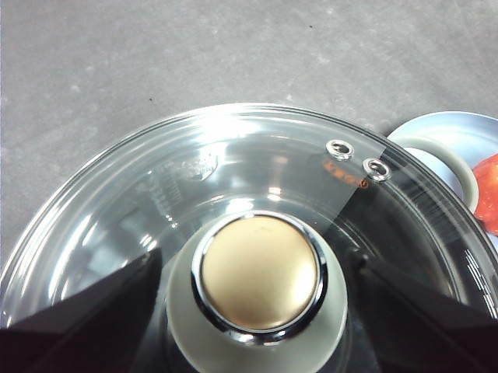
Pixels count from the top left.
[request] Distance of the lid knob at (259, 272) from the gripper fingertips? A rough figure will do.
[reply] 12 millimetres
